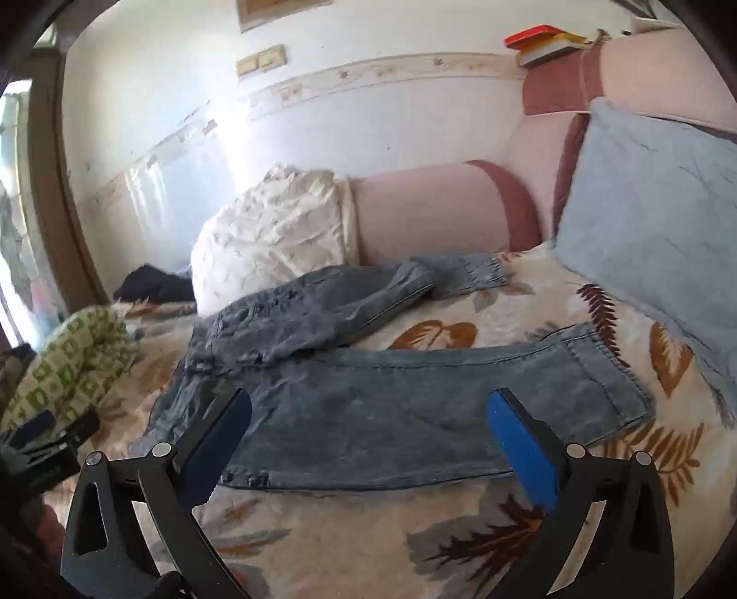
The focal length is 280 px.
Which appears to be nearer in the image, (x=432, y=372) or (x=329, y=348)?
(x=432, y=372)

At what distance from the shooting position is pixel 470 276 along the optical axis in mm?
493

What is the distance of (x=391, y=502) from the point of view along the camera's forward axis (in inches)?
7.70

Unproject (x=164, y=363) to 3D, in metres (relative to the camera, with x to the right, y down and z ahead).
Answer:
(-0.412, 0.114, 0.464)

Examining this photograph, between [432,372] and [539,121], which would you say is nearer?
[432,372]

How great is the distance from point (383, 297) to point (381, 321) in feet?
0.121

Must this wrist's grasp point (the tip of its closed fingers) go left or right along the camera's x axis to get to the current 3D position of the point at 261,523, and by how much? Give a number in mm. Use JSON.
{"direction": "left", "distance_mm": 96}

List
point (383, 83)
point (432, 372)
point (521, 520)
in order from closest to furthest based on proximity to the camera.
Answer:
point (521, 520), point (432, 372), point (383, 83)

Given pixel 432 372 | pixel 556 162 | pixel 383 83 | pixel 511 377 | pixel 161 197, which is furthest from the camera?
pixel 161 197

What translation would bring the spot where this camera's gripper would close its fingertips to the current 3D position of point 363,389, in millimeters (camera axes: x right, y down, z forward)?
(-5, 60, 198)

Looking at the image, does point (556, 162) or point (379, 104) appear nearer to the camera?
point (556, 162)

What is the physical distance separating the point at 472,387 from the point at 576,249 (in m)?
0.387

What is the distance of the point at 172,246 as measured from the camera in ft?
2.956

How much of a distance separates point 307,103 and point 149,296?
0.735m

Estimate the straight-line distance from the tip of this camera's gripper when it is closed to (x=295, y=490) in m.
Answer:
0.157

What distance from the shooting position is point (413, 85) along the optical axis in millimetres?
655

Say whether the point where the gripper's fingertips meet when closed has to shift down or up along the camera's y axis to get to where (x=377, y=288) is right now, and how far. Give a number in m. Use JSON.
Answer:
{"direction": "up", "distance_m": 0.072}

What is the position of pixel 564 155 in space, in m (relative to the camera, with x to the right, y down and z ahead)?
(0.465, -0.359, 0.470)

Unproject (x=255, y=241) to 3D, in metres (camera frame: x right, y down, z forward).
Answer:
(-0.228, -0.136, 0.540)

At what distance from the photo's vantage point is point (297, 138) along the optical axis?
0.742 m

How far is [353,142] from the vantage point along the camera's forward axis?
0.753 m

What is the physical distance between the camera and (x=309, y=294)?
0.507 m

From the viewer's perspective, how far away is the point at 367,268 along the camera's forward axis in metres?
0.557

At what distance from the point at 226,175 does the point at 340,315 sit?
725mm

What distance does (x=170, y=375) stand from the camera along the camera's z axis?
42.4 centimetres

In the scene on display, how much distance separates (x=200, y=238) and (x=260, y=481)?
2.010 feet

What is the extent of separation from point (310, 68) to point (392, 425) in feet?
3.121
